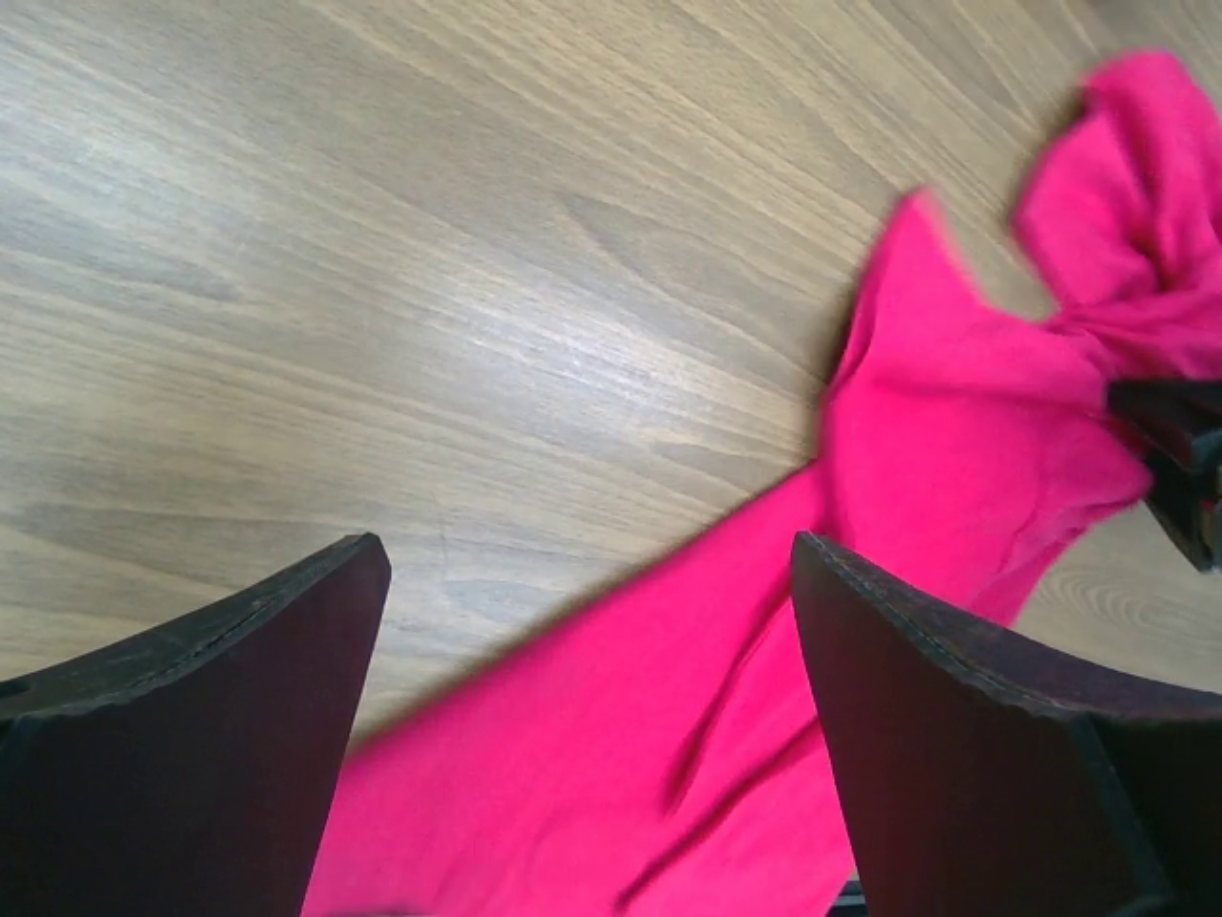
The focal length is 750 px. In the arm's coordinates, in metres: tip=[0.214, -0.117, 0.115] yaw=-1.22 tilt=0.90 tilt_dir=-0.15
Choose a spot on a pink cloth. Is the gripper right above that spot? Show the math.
Pink cloth: pixel (634, 768)
Going straight down, the gripper lands at: (427, 482)
Offset right in the image ≈ 0.080 m
Offset up in the image ≈ -0.124 m
Image right, in the arm's axes = (cos(yaw), sin(yaw)) = (cos(-1.22), sin(-1.22)) = (0.344, -0.939)
Image up, in the arm's axes = (-sin(yaw), cos(yaw)) = (0.939, 0.344)
Move = offset right · image right + offset up · image up = 0.080 · (0.344, -0.939) + (-0.124) · (0.939, 0.344) = (-0.089, -0.118) m
Target = tip + move = (0.214, -0.117) + (-0.089, -0.118) = (0.125, -0.235) m
Distance to move = √((-0.089)² + (-0.118)²) = 0.148 m
Lined up (within 0.02 m)? 0.148 ≥ 0.02, so no
